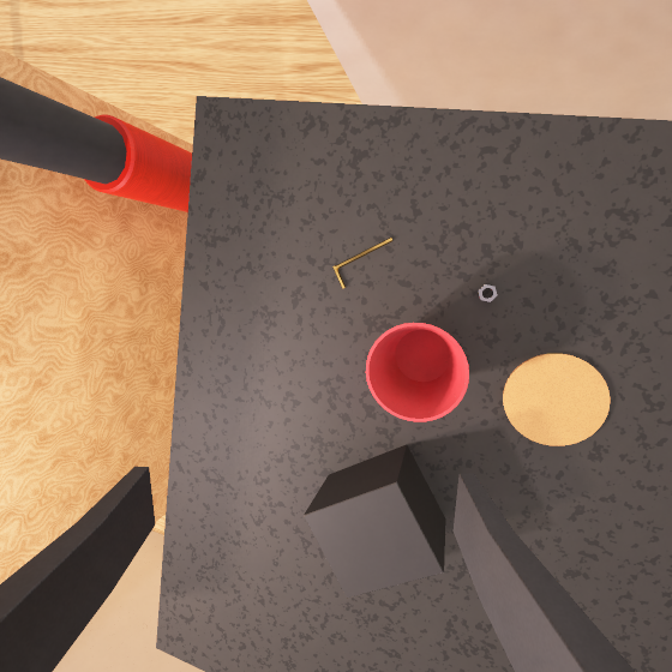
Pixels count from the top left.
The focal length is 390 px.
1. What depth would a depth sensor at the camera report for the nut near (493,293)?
38.6 centimeters
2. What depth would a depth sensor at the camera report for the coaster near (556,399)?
38.9 centimeters
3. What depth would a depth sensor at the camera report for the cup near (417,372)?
42.4 centimeters
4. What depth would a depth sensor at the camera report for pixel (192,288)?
49.3 centimeters
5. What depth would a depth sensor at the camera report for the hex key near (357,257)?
42.4 centimeters
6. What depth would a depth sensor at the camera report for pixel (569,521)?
40.7 centimeters
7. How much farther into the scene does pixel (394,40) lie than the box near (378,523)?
38.4 centimeters
